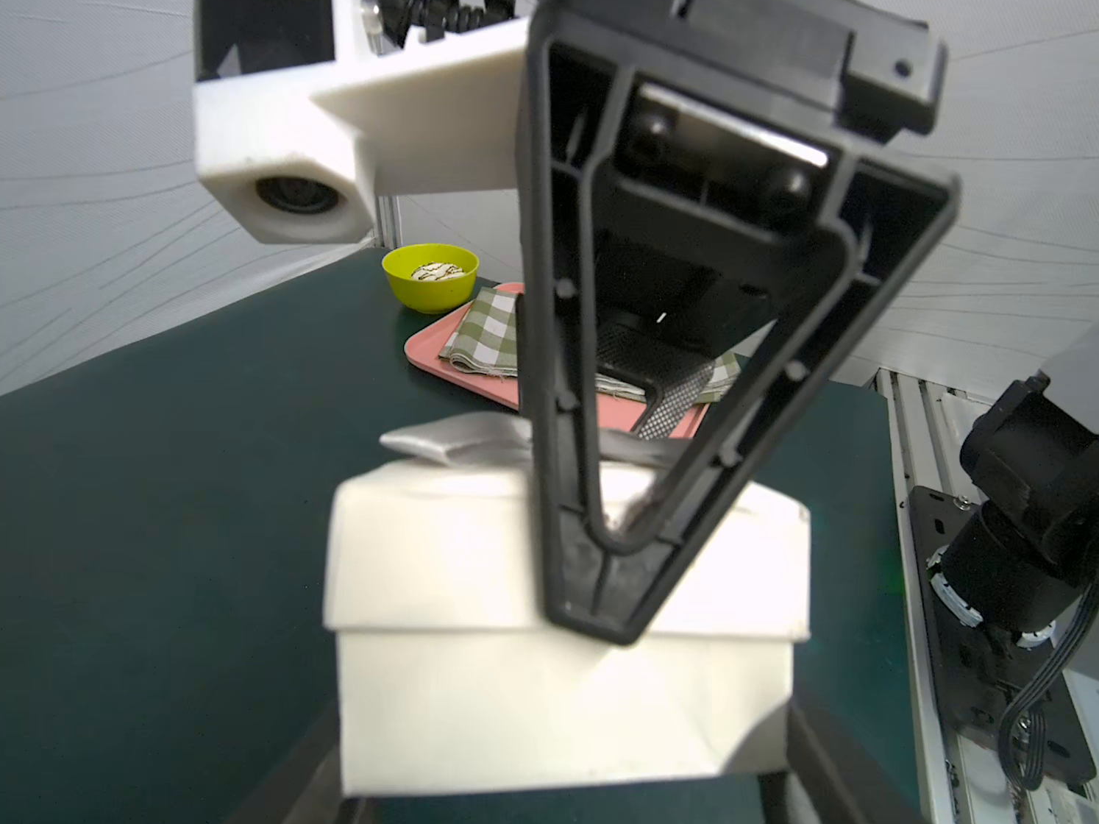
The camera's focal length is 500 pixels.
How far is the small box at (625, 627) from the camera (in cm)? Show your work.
True span ≈ 7.4 cm
Edges: (327, 627), (807, 627)
Apparent span = 807 − 327 = 480 px
Depth = focal length × true span ÷ apparent span = 500 × 7.4 ÷ 480 = 7.7 cm
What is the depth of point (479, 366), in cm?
50.0
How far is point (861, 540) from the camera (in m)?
0.379
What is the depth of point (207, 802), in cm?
22.4
